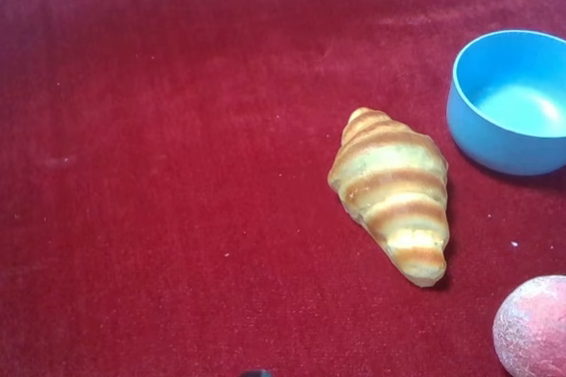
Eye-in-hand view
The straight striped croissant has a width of 0.071 metres.
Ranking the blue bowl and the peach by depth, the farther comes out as the blue bowl.
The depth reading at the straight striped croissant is 0.384 metres.
